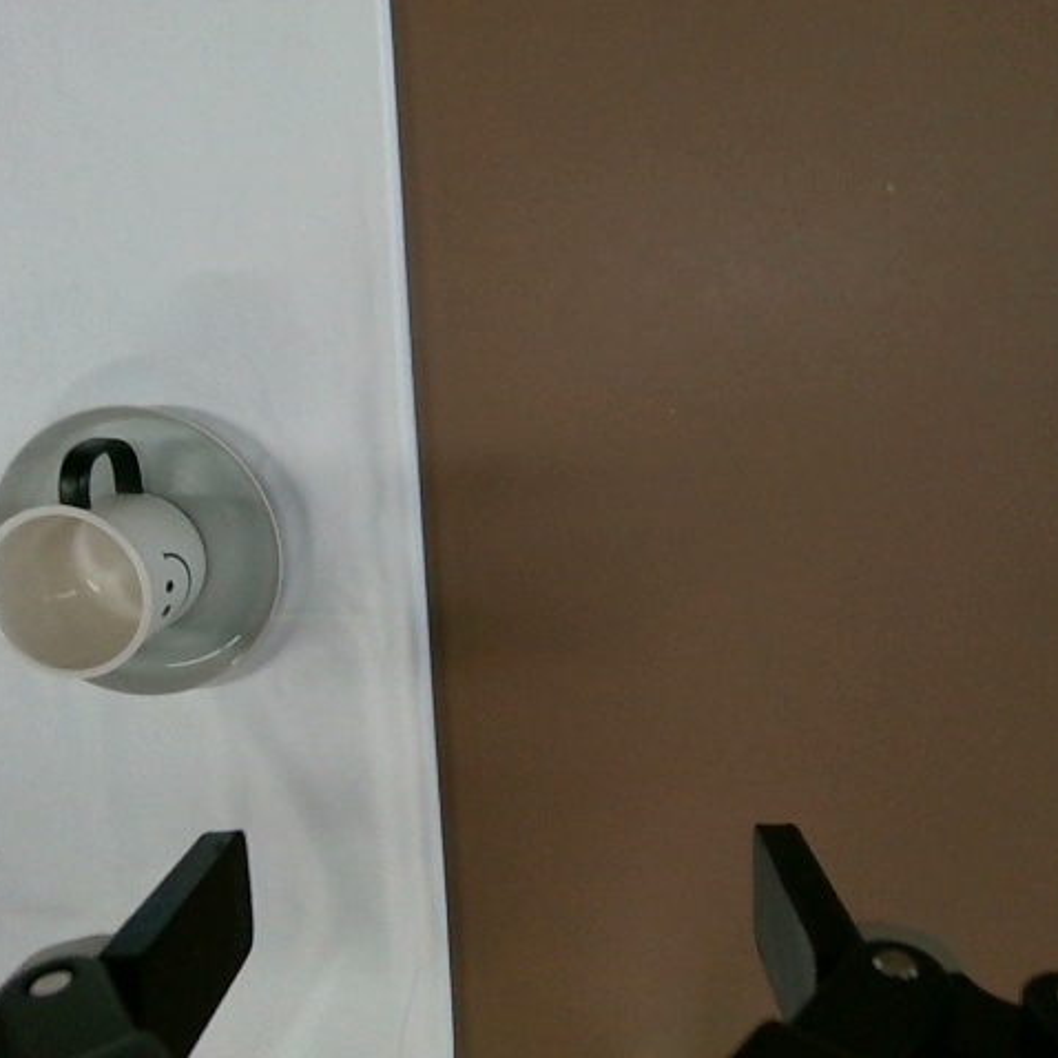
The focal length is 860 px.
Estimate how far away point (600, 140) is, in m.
0.488
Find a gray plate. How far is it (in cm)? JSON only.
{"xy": [191, 470], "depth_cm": 52.5}
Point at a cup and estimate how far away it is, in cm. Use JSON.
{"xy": [89, 576], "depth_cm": 54.3}
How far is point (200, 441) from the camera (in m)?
0.522
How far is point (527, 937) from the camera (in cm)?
59.0
